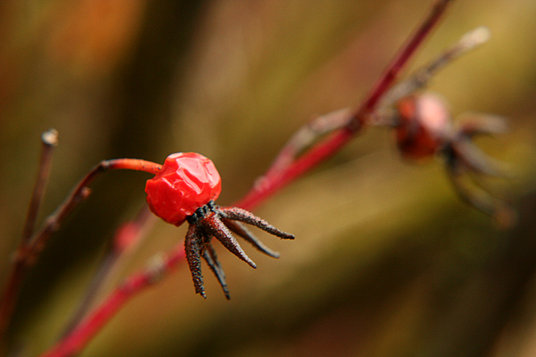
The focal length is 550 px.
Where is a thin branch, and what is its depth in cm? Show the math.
Pixel: (112, 263)
Endpoints: (60, 338), (147, 207)
Apparent span = √((147 − 60)² + (338 − 207)²) = 157 px
Real span ≈ 2.8 cm
Distance = focal length × real span / apparent span = 550 × 2.8 / 157 = 9.8 cm
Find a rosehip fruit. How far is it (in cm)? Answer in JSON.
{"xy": [183, 186], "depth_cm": 6.6}
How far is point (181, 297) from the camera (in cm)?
13.2
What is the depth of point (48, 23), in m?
0.119
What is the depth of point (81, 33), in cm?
12.7
